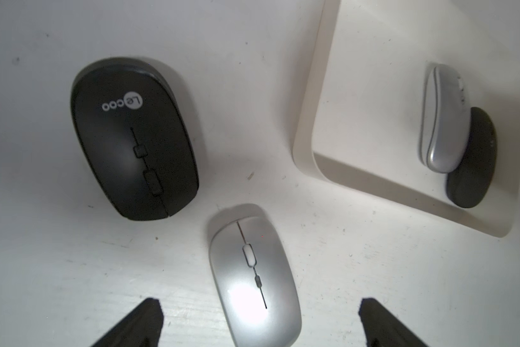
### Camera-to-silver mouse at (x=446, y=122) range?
220 mm

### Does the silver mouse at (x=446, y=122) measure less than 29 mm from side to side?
No

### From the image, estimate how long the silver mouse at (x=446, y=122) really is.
110 mm

